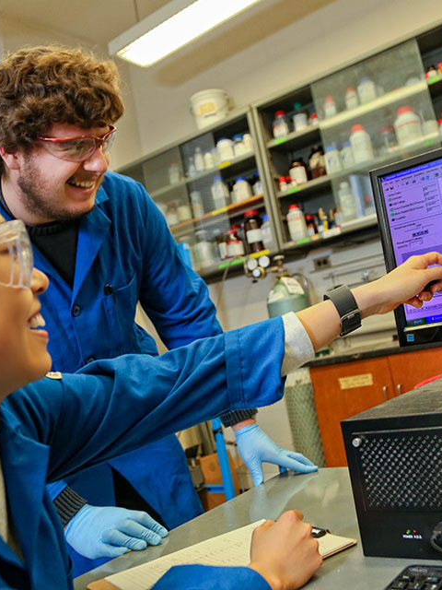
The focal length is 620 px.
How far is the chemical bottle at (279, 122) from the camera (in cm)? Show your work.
Edge pixels: (276, 111), (282, 137)
Actual span ≈ 14.5 cm
Span in the image = √((282 - 276)² + (137 - 111)²) = 27 px
Distance from the camera = focal length × actual span / span in the image = 620 × 14.5 / 27 = 333.0 cm
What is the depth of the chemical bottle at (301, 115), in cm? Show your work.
Edge pixels: (297, 103), (301, 131)
Actual span ≈ 15.0 cm
Span in the image = √((301 - 297)² + (131 - 103)²) = 28 px
Distance from the camera = focal length × actual span / span in the image = 620 × 15.0 / 28 = 332.1 cm
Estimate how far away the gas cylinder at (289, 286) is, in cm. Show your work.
Edge pixels: (282, 255), (282, 315)
Actual span ≈ 31.5 cm
Span in the image = 315 - 255 = 60 px
Distance from the camera = focal length × actual span / span in the image = 620 × 31.5 / 60 = 325.5 cm
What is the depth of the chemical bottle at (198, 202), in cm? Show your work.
Edge pixels: (194, 190), (200, 217)
Actual span ≈ 16.6 cm
Span in the image = √((200 - 194)² + (217 - 190)²) = 28 px
Distance from the camera = focal length × actual span / span in the image = 620 × 16.6 / 28 = 367.6 cm
